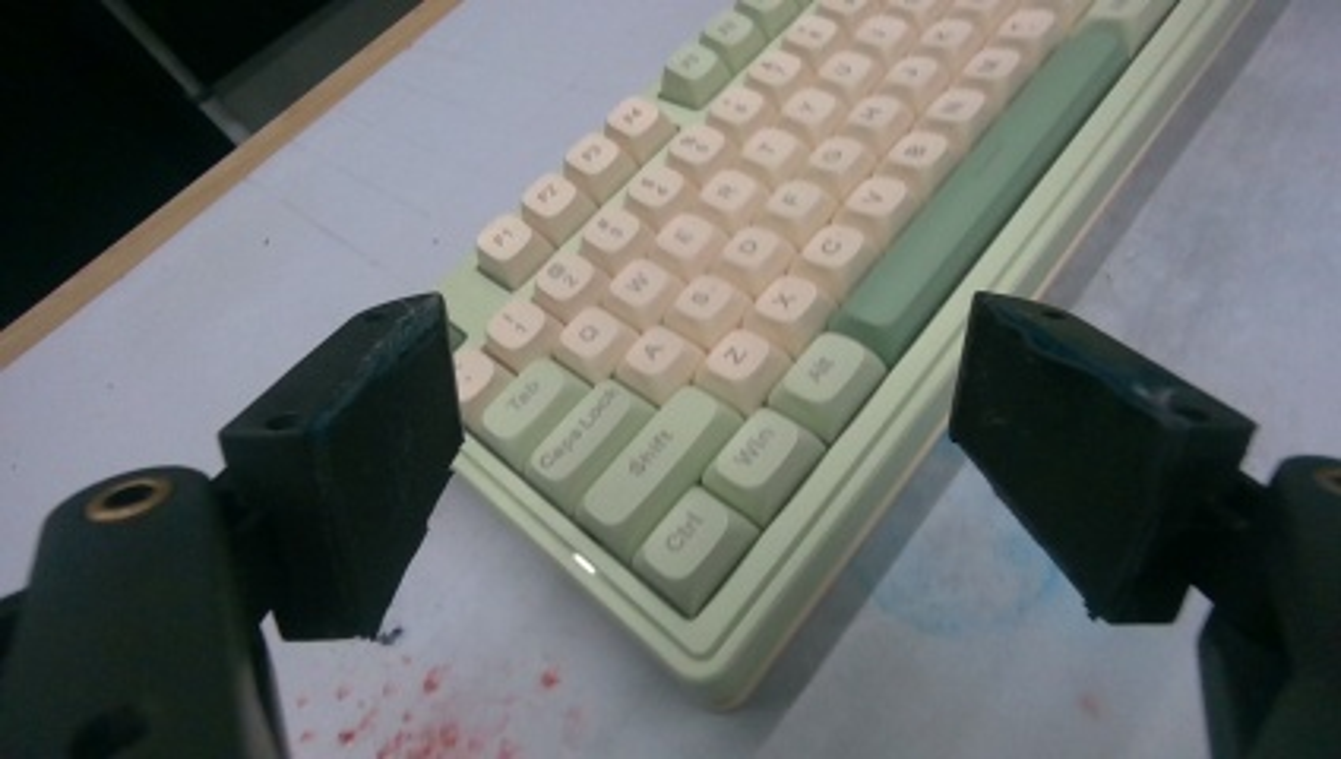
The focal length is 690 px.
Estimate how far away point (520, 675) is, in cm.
16.3
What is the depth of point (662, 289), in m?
0.178
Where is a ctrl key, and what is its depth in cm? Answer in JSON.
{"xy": [697, 545], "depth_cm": 13.7}
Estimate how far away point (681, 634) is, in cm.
13.5
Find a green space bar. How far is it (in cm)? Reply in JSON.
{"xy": [915, 276], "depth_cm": 15.8}
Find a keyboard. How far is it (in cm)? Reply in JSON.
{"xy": [865, 162], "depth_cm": 18.4}
